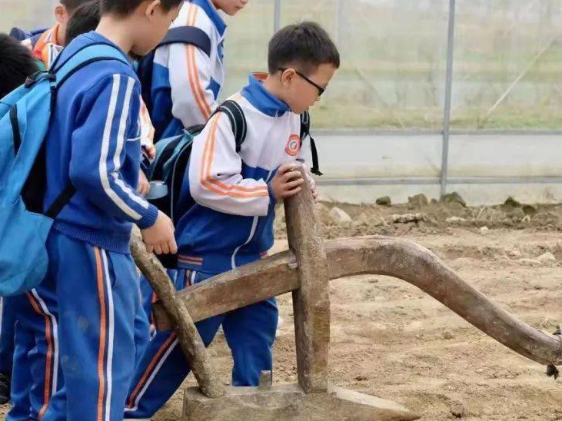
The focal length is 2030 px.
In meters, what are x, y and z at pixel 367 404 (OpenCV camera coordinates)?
(0.29, 0.66, 6.94)

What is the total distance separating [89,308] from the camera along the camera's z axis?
5.33m

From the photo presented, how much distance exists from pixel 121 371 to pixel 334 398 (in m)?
1.49

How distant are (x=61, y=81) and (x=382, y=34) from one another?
34.8 feet

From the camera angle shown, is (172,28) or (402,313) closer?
(172,28)

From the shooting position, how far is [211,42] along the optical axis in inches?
333

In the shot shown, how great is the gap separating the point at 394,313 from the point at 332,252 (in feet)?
10.4

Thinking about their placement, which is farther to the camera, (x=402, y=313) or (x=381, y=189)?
(x=381, y=189)

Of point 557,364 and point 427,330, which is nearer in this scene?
point 557,364

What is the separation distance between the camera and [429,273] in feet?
22.6

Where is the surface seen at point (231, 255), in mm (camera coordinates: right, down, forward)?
(-169, 154, 6960)

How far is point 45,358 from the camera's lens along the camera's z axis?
606 centimetres

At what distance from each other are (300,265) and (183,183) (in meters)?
0.50

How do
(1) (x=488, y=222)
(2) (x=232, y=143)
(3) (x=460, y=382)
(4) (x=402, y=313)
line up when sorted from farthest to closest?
(1) (x=488, y=222) > (4) (x=402, y=313) > (3) (x=460, y=382) > (2) (x=232, y=143)

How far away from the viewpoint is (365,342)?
29.9 ft

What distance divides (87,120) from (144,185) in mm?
896

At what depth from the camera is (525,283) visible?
10.9 meters

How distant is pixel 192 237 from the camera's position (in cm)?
687

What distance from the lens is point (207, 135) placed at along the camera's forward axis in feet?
21.7

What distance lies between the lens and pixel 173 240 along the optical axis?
18.2 ft

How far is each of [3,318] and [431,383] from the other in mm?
1704

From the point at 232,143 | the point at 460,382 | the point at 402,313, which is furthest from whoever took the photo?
the point at 402,313

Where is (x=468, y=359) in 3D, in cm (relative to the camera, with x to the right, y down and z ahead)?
(80, 64, 867)
